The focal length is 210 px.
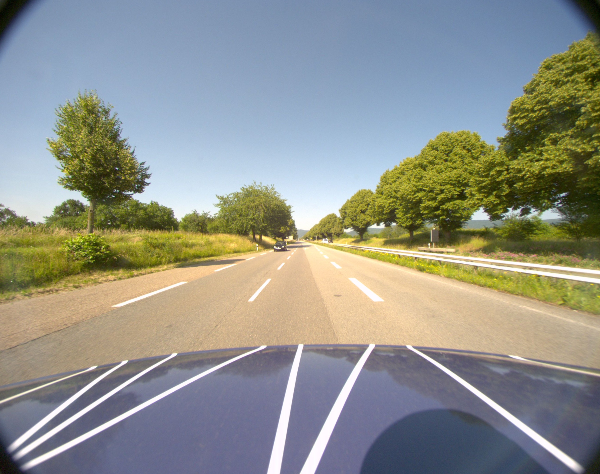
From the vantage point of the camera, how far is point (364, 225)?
213 feet

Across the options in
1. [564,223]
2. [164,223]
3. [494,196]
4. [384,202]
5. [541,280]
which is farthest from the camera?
[164,223]

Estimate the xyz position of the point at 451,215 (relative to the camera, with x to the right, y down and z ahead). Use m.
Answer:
(19.41, -3.06, 27.18)

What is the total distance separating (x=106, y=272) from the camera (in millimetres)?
10539

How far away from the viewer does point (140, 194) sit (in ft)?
39.3

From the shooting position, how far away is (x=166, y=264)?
1435 cm

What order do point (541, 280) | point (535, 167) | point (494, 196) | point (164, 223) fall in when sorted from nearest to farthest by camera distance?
point (541, 280)
point (535, 167)
point (494, 196)
point (164, 223)

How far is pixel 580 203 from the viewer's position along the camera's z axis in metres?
16.1

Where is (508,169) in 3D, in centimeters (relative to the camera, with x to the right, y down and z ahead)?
(1726, -583, 1757)

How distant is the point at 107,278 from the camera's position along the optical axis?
9.94 meters

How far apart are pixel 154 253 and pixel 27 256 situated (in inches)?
220

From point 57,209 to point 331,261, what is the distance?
88062 mm

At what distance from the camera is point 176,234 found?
86.1ft

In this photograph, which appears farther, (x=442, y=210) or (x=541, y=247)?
(x=442, y=210)

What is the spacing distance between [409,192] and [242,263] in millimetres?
26827

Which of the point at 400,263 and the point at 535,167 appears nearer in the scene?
the point at 400,263

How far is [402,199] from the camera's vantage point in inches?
1297

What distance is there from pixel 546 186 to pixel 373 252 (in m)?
12.0

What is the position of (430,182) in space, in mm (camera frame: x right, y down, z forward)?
(16172, -7080, 26283)

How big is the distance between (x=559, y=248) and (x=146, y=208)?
82.4 m

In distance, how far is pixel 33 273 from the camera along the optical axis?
831 cm

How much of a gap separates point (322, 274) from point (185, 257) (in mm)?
12496
